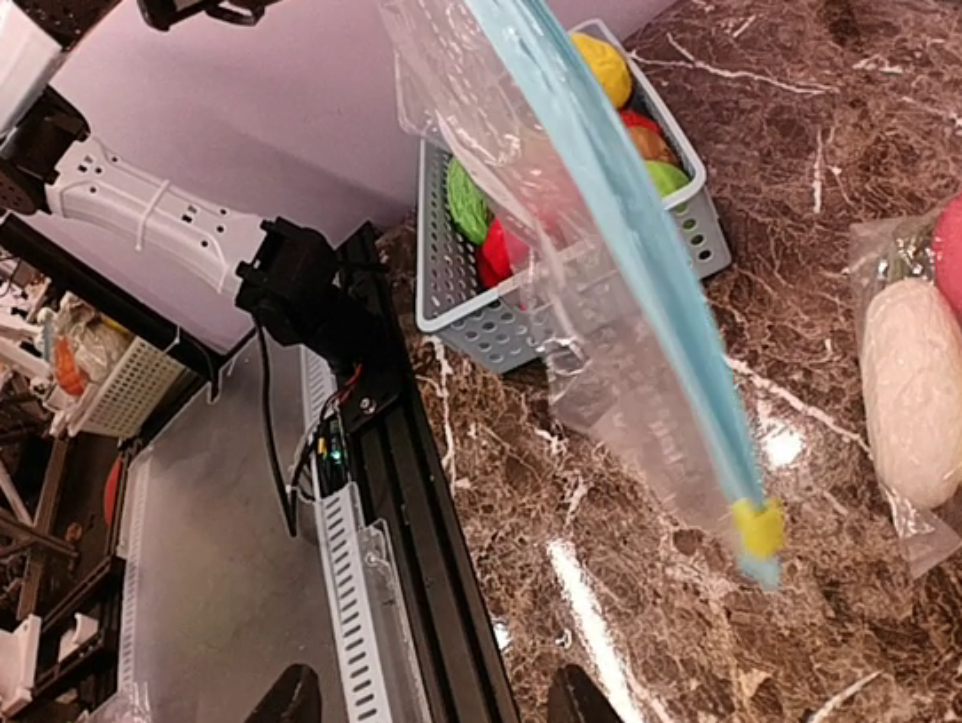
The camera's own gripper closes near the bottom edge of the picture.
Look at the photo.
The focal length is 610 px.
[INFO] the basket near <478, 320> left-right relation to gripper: right
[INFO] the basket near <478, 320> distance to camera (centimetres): 38.9
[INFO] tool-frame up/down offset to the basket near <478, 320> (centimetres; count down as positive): 4.3
